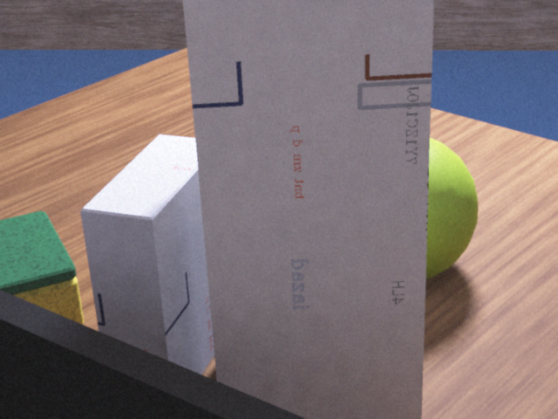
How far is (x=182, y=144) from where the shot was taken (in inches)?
15.74

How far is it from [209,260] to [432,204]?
0.136m

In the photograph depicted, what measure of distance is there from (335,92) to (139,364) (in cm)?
9.8

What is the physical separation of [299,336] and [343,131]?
7.6 cm

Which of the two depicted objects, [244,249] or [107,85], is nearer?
[244,249]

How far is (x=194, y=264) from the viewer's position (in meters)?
0.389

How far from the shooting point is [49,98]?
2547 millimetres

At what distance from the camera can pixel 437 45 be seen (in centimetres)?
272.8

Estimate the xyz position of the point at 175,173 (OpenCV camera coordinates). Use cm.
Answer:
(-3.8, -1.3, 37.7)

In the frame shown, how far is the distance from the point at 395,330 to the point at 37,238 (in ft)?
0.614

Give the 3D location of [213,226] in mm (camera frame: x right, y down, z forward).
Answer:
(-21, 5, 319)

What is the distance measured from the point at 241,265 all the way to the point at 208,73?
0.217 ft

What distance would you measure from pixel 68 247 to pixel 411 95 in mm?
258

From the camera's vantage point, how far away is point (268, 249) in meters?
0.324

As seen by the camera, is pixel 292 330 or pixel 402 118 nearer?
pixel 402 118

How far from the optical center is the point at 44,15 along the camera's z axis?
2.831 metres

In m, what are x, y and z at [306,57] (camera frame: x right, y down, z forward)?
(0.008, -0.044, 0.294)

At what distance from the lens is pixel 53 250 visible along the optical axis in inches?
17.47

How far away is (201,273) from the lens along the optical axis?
1.303ft

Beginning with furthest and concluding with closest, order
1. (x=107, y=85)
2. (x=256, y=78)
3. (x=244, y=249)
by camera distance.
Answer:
(x=107, y=85)
(x=244, y=249)
(x=256, y=78)

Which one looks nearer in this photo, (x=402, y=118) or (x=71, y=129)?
(x=402, y=118)

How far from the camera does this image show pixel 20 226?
1.523ft

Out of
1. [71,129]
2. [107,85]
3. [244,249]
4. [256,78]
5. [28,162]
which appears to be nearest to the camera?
[256,78]
